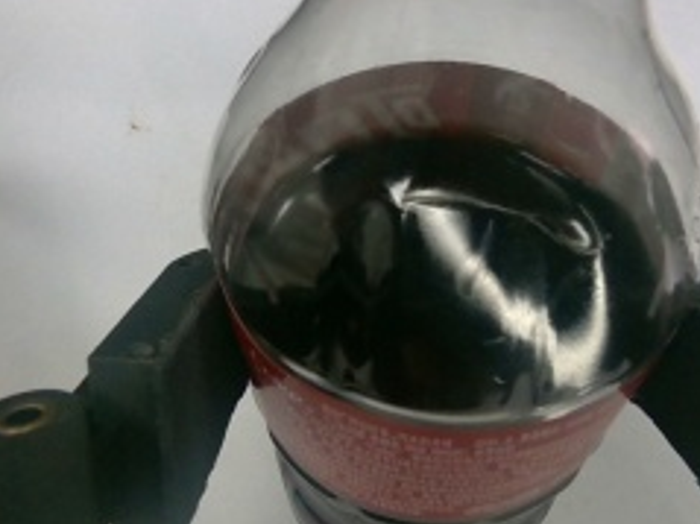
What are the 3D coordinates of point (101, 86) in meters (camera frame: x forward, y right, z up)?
(0.323, -0.125, 0.088)

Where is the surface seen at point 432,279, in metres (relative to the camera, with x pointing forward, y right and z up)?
(0.070, 0.009, -0.002)

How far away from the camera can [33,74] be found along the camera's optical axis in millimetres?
333

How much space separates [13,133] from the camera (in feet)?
1.000

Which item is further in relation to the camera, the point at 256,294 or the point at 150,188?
the point at 150,188

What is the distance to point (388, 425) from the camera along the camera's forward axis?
73mm

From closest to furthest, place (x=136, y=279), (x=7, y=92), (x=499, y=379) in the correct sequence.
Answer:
(x=499, y=379) → (x=136, y=279) → (x=7, y=92)

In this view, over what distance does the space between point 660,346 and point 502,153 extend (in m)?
0.031

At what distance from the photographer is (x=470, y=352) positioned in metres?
0.070

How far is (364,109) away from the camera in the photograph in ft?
0.240

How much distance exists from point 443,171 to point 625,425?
156 mm

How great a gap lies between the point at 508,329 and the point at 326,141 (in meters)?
0.030

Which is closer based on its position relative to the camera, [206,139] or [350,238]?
[350,238]

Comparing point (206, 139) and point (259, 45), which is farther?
point (259, 45)

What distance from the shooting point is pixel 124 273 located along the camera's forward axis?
0.250 metres

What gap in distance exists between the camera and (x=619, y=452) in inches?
7.45

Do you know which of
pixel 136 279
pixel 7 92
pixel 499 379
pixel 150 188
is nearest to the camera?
pixel 499 379

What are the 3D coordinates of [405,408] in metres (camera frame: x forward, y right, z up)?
(0.071, 0.006, -0.016)

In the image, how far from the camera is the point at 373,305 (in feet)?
0.234

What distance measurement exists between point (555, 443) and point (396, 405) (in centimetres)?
2.1

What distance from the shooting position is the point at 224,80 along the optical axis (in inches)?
12.58
